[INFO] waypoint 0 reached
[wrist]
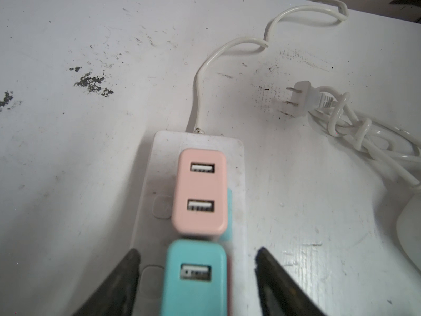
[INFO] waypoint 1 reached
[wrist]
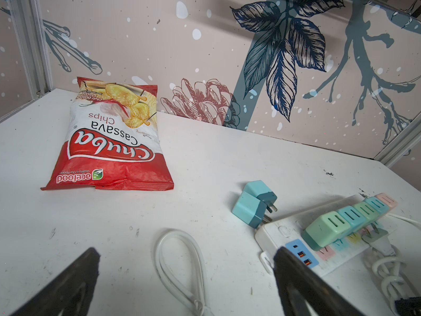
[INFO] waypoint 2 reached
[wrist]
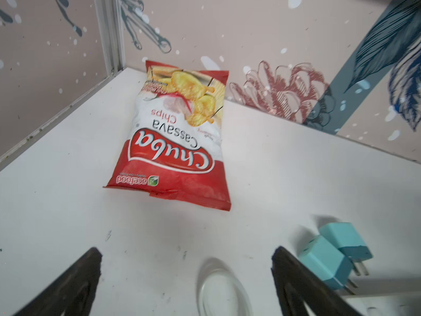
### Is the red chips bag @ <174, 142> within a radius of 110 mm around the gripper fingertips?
Nope.

